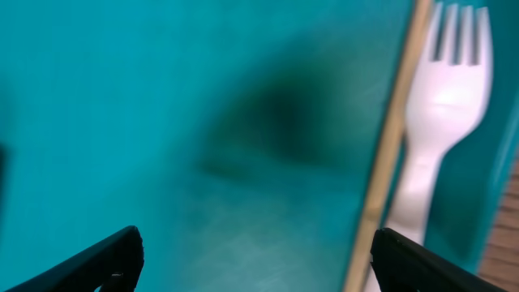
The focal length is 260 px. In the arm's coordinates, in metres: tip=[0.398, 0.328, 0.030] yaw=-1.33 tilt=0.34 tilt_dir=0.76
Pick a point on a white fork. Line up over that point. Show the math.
White fork: pixel (449, 92)
Where the gripper would land: (268, 208)
Gap right in the picture ≈ 0.071 m
Gap up in the picture ≈ 0.054 m
Picture right, in the arm's axes = (cos(yaw), sin(yaw)) = (cos(-1.33), sin(-1.33)) = (0.238, -0.971)
Picture up, in the arm's axes = (-sin(yaw), cos(yaw)) = (0.971, 0.238)
Move = gap right * picture right + gap up * picture up = 0.071 * (0.238, -0.971) + 0.054 * (0.971, 0.238) = (0.069, -0.056) m
New position = tip + move = (0.398, 0.328) + (0.069, -0.056) = (0.467, 0.272) m
Distance to move = sqrt(0.069^2 + (-0.056)^2) = 0.089 m
Lined up before moving (within 0.02 m)? 0.089 >= 0.02, so no
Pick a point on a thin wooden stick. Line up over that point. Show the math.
Thin wooden stick: pixel (383, 171)
Where the gripper would land: (268, 208)
Gap right in the picture ≈ 0.050 m
Gap up in the picture ≈ 0.022 m
Picture right, in the arm's axes = (cos(yaw), sin(yaw)) = (cos(-1.33), sin(-1.33)) = (0.238, -0.971)
Picture up, in the arm's axes = (-sin(yaw), cos(yaw)) = (0.971, 0.238)
Move = gap right * picture right + gap up * picture up = 0.050 * (0.238, -0.971) + 0.022 * (0.971, 0.238) = (0.033, -0.043) m
New position = tip + move = (0.398, 0.328) + (0.033, -0.043) = (0.431, 0.285) m
Distance to move = sqrt(0.033^2 + (-0.043)^2) = 0.054 m
Lined up before moving (within 0.02 m)? 0.054 >= 0.02, so no
